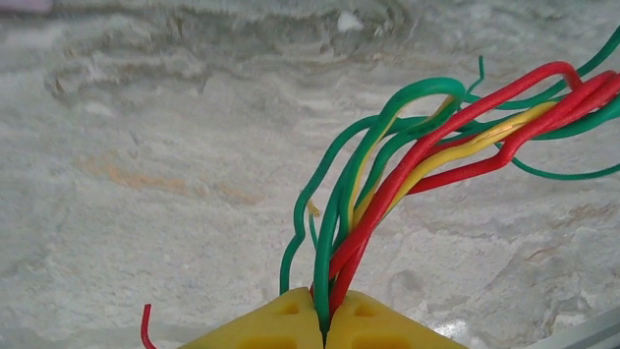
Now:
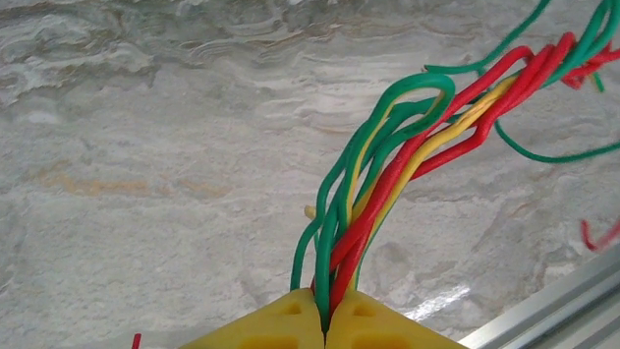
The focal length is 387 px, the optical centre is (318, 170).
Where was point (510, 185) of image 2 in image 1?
[529, 229]
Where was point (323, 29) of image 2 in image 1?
[367, 58]
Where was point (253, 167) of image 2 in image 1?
[286, 180]
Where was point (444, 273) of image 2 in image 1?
[456, 307]
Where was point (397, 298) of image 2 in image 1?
hidden
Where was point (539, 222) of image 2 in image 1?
[554, 269]
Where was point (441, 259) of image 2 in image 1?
[455, 292]
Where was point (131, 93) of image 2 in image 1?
[181, 96]
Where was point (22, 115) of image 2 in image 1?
[80, 104]
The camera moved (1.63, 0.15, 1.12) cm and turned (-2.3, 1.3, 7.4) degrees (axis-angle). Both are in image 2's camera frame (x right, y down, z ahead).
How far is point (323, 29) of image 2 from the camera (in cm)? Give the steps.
In image 1: (367, 58)
Lens distortion: small
Corrected for the turn = (367, 58) rotated by (2.3, -1.3, -7.4) degrees = (343, 36)
Disparity in x = 343 - 323 = 20 px
Pixels from centre = 343 - 318 = 25 px
Depth = (focal length * move right - pixels from centre * move ahead) / disparity = (387 * 1.63 - 25 * 1.12) / 20 = (630.81 - 28) / 20 = 602.81 / 20 = 30.1 cm
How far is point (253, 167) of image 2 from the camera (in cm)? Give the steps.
In image 1: (286, 180)
Lens distortion: small
Corrected for the turn = (286, 180) rotated by (2.3, -1.3, -7.4) degrees = (278, 169)
Disparity in x = 278 - 253 = 25 px
Pixels from centre = 278 - 318 = -40 px
Depth = (focal length * move right - pixels from centre * move ahead) / disparity = (387 * 1.63 - (-40) * 1.12) / 25 = (630.81 - (-44.8)) / 25 = 675.61 / 25 = 27.0 cm
